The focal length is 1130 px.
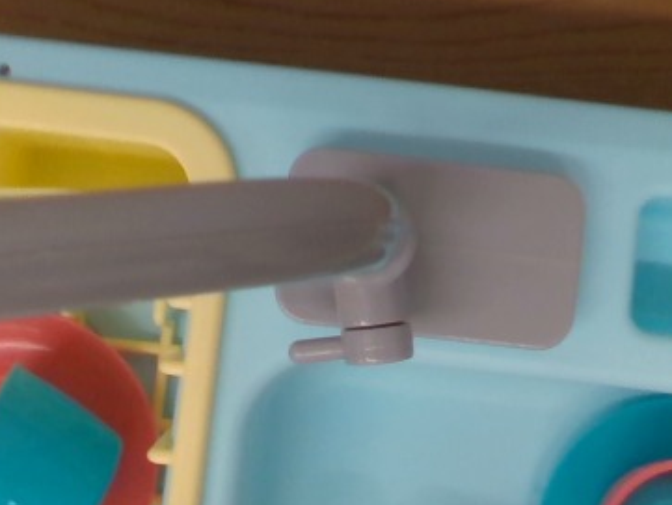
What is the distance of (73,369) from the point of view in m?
0.372

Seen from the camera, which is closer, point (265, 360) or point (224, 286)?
point (224, 286)

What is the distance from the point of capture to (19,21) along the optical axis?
1.441ft

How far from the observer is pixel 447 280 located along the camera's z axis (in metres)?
0.311

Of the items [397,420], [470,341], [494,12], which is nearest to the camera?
[470,341]

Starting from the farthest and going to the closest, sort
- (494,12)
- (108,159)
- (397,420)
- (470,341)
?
(494,12)
(397,420)
(108,159)
(470,341)

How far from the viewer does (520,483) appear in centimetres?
38.8

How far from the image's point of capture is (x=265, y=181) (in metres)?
0.175

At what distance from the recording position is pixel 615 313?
32.4 centimetres

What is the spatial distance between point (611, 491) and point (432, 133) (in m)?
0.128

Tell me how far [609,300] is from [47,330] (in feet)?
0.585

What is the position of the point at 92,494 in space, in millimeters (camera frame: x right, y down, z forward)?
(-72, 71, 342)

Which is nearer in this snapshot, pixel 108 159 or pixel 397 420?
pixel 108 159

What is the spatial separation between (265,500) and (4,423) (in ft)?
0.297

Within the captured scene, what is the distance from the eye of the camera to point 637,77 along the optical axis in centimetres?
42.8

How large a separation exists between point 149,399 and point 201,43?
13.9cm

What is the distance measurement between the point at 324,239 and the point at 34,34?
0.964ft

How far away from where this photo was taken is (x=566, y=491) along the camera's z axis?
0.374 meters

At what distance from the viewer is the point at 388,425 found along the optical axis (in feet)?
1.275

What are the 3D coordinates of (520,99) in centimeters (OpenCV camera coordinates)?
(5.4, -4.5, 32.8)

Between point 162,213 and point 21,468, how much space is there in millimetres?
192

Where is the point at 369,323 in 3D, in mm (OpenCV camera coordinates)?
(8, 17, 276)
